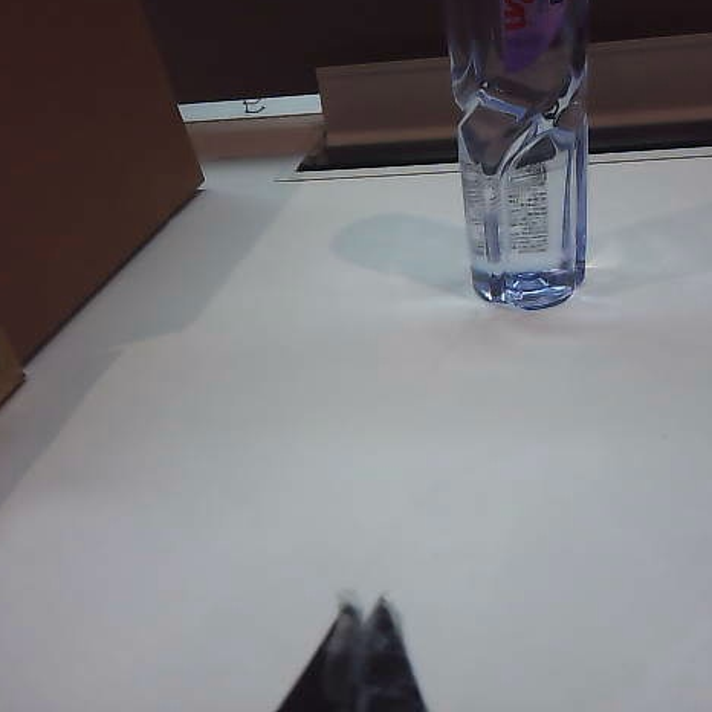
Prompt: Give the distance from the end effector fingertips to the bottle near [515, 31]. Measure in millimeters. Return JSON.
Response: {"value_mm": 251}

